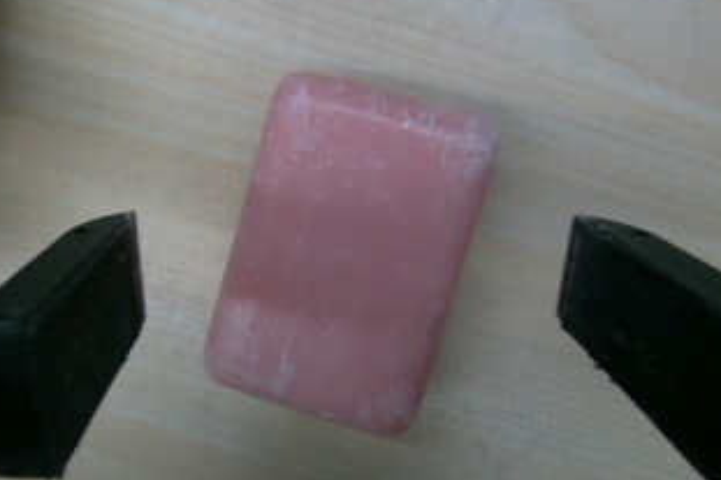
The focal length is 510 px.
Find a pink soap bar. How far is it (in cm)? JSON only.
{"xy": [376, 161], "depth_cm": 11.0}
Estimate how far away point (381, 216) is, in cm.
11.1
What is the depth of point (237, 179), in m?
0.14
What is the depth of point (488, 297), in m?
0.14
